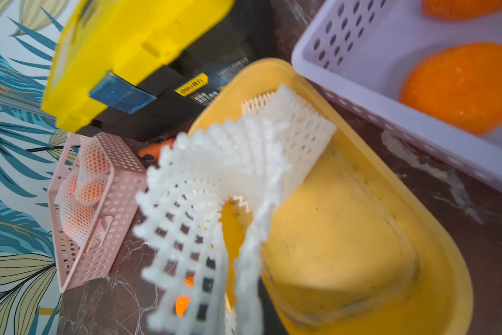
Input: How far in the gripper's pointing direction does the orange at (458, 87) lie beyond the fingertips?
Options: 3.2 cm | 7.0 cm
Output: 7.0 cm
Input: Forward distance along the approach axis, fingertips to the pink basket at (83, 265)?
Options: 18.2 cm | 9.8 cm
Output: 18.2 cm
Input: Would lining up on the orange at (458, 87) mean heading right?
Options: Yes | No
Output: Yes
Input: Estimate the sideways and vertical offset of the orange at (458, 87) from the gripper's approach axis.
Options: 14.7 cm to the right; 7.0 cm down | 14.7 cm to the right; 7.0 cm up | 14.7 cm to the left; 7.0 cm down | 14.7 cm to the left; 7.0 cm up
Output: 14.7 cm to the right; 7.0 cm up
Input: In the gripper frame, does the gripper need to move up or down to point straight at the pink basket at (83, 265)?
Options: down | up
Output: down
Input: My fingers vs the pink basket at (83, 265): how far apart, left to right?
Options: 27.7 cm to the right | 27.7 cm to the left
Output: 27.7 cm to the left
